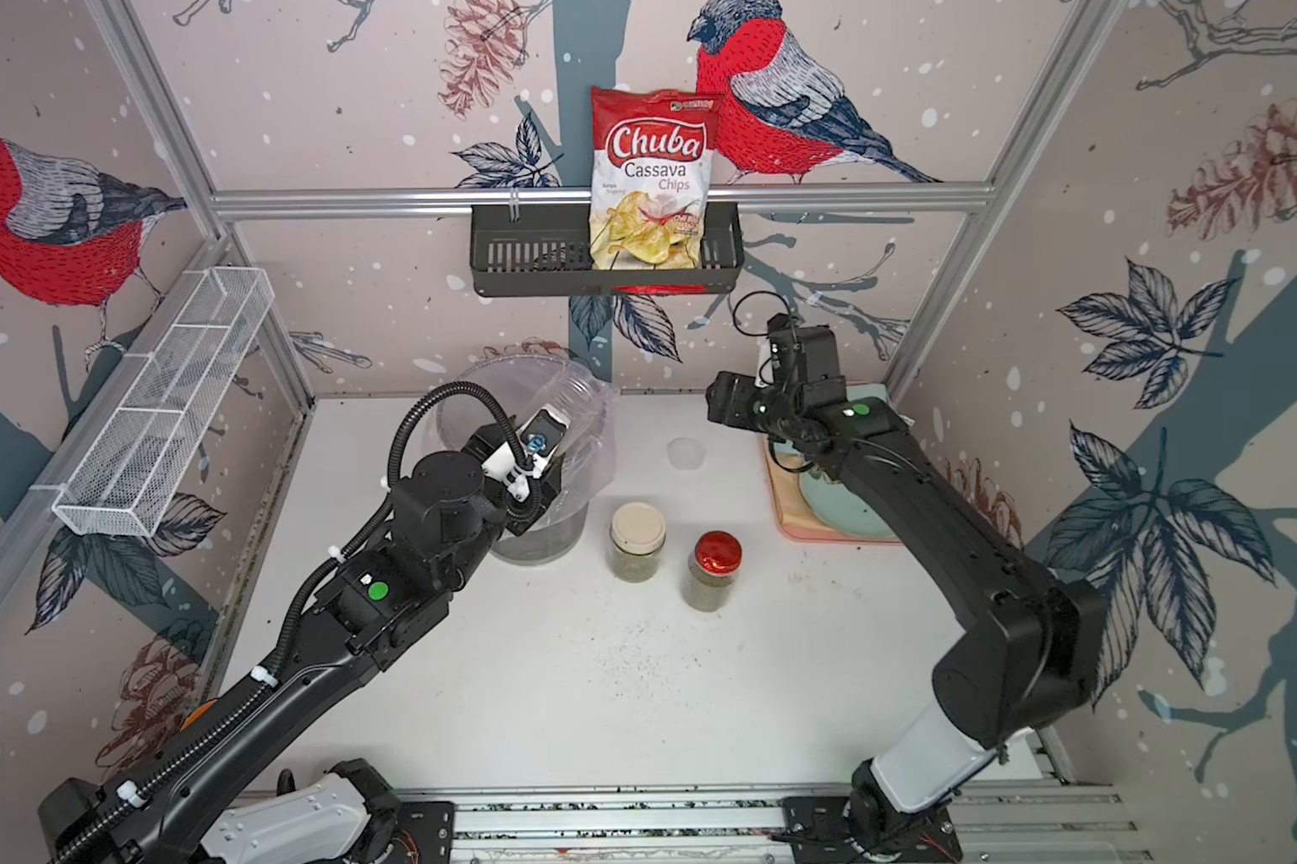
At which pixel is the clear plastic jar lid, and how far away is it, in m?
(684, 453), 1.154 m
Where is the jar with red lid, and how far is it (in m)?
(715, 552), 0.863 m
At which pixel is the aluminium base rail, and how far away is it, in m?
(503, 828), 0.762 m
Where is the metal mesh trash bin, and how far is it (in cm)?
(558, 541), 96.6 cm
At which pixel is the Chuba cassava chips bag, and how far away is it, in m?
(652, 148), 0.858 m
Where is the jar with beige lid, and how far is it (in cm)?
(637, 527), 91.0 cm
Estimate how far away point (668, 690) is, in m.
0.861
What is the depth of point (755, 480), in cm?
110.8
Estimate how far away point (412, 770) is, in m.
0.809
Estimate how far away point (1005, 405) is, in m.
0.960
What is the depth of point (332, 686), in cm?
45.0
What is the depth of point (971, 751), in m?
0.513
